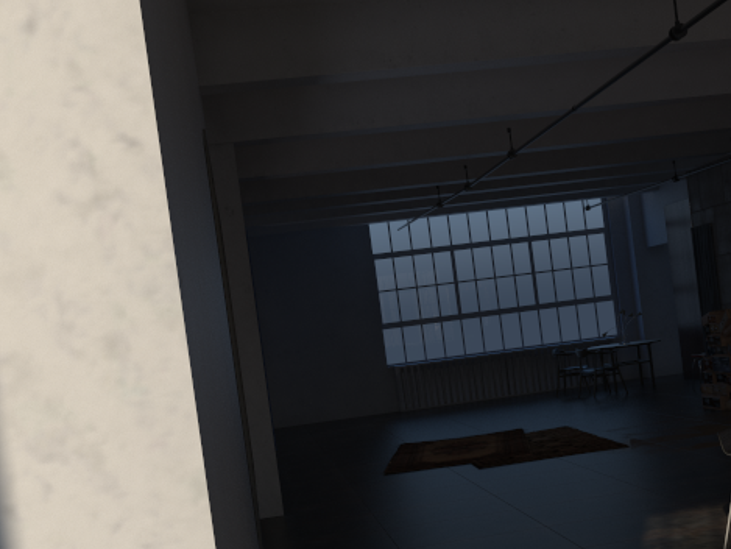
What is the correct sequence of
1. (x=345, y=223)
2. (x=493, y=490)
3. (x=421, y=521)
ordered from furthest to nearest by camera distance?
(x=345, y=223) → (x=493, y=490) → (x=421, y=521)

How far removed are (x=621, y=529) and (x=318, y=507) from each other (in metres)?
4.28

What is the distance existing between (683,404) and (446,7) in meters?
10.3

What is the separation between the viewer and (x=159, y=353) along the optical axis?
1340mm

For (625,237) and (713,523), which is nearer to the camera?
(713,523)

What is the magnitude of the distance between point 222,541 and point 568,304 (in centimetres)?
2538

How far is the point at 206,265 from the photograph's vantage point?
9.90 ft

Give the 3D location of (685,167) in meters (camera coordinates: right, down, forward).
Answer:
(4.92, -1.66, 21.10)

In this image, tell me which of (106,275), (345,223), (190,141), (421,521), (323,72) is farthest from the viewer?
(345,223)

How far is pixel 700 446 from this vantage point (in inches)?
541

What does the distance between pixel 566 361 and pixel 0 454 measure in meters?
25.3

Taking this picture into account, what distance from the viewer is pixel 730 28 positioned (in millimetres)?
10432

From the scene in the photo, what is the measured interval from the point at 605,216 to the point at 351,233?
195 inches

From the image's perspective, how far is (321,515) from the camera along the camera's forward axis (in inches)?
493

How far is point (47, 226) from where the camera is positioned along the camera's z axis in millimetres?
1337

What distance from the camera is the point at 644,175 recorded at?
23078mm

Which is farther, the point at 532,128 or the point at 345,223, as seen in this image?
the point at 345,223

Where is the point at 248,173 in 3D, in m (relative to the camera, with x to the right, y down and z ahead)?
(-1.29, -1.11, 15.85)

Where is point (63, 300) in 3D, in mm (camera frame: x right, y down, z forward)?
(-280, 26, 1335)

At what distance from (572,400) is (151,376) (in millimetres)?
21974

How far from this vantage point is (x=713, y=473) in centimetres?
1166

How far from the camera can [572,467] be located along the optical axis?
13.5m
